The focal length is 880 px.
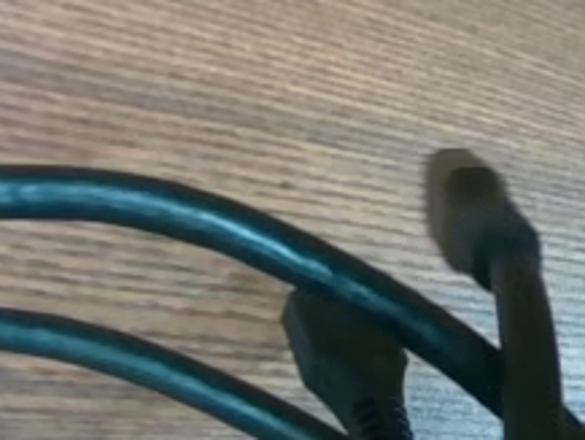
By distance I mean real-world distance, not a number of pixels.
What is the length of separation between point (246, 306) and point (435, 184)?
52mm

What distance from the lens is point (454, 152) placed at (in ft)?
0.68

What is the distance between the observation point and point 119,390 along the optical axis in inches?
7.17

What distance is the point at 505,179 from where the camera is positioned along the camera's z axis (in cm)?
21.1

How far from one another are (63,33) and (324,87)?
52 millimetres

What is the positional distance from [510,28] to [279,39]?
59 mm

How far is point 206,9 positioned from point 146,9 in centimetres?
1.2

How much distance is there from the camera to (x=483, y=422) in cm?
20.7

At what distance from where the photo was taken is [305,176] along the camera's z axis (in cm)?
19.5

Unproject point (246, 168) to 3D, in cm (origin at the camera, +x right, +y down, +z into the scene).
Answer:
(-0.8, -1.1, 19.2)

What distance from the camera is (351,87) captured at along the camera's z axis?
0.20m

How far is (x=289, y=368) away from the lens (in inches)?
7.58

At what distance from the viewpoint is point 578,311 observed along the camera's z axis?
8.59 inches

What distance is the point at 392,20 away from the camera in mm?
203

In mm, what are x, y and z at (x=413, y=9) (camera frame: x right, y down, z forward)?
(28, -49, 205)

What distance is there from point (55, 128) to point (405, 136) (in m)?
0.07

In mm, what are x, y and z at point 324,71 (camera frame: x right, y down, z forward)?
(8, -32, 198)
